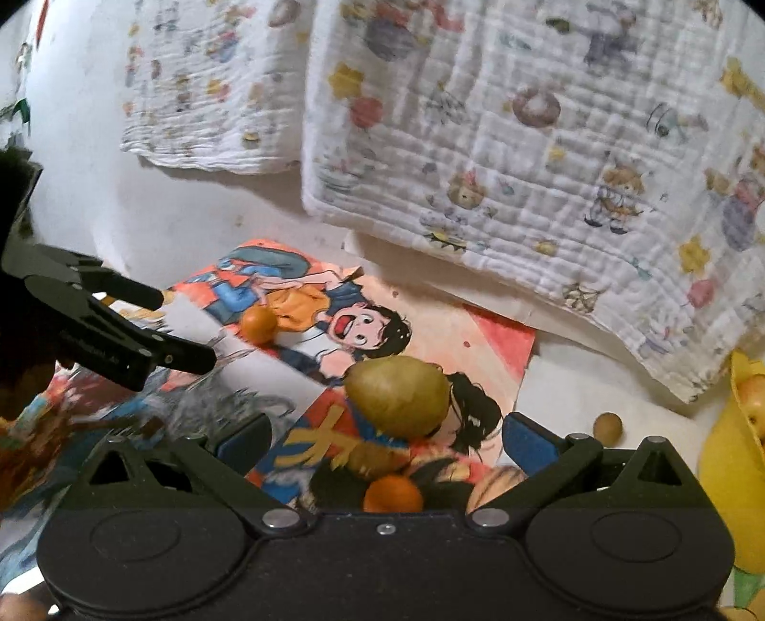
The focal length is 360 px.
Would a 18 centimeters slot accommodate the pear widthwise?
A: Yes B: No
A: Yes
If you stretched a string from the small brown fruit near <607, 425> straight to the orange near <258, 324>, how long would it be?
A: 159.3 centimeters B: 53.4 centimeters C: 92.3 centimeters D: 31.0 centimeters
D: 31.0 centimeters
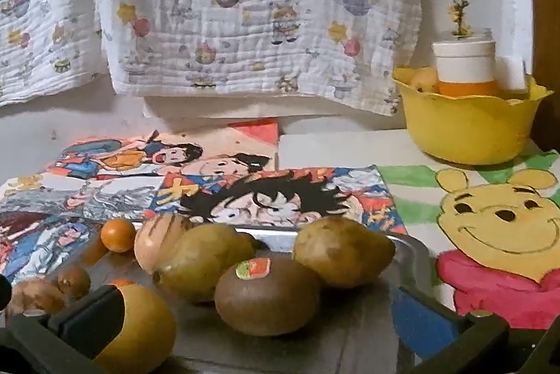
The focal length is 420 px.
Would a 4 centimeters slot accommodate the potato-like pear near <341, 251> widthwise?
A: No B: Yes
A: No
If you stretched a string from the potato-like pear near <341, 251> straight to the Pooh drawing near <531, 245>, how long would it be?
A: 19.8 centimeters B: 33.0 centimeters
A: 19.8 centimeters
